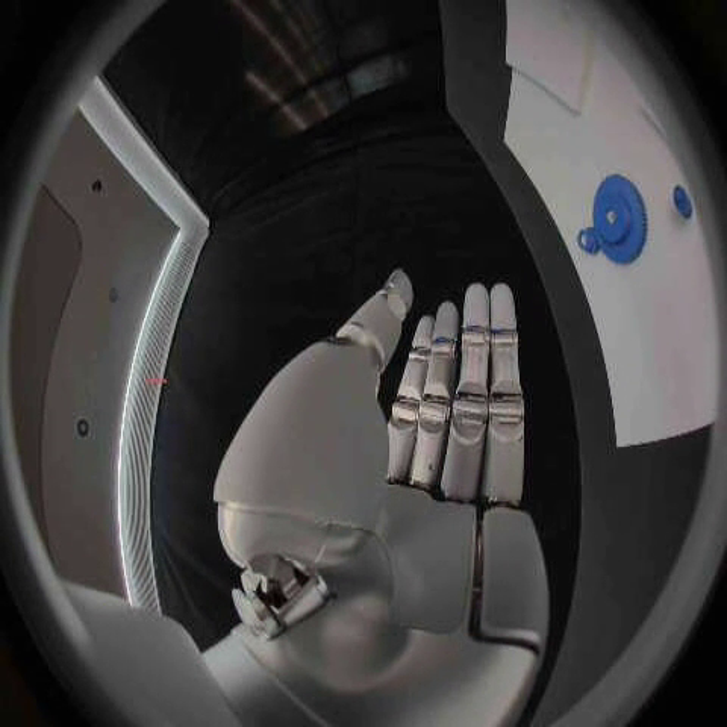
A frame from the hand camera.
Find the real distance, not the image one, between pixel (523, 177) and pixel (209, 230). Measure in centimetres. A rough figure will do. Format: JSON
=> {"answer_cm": 189}
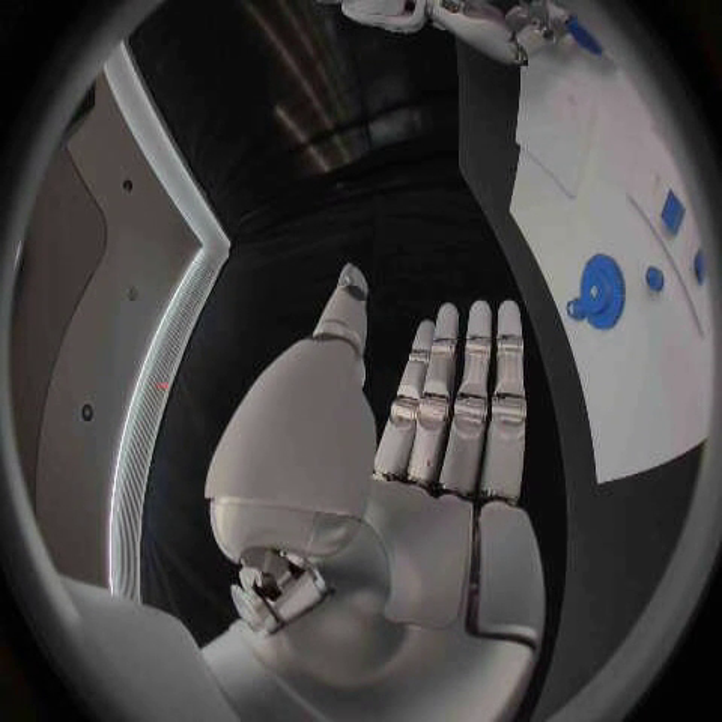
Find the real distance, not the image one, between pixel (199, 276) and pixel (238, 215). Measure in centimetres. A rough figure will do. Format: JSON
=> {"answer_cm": 48}
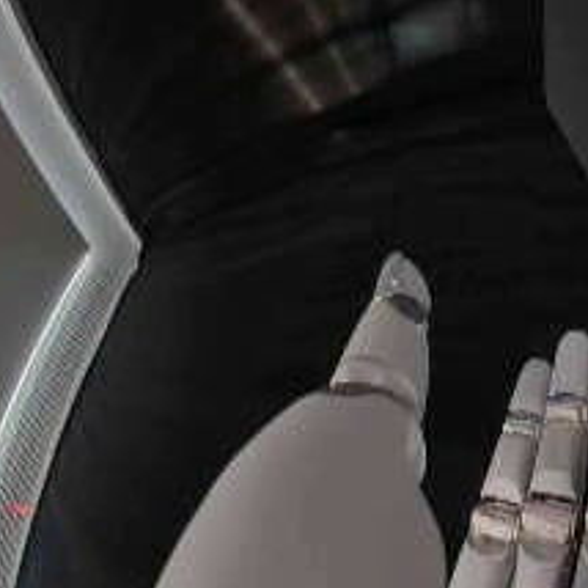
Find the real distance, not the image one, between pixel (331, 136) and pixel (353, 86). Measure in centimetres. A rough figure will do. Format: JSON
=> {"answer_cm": 16}
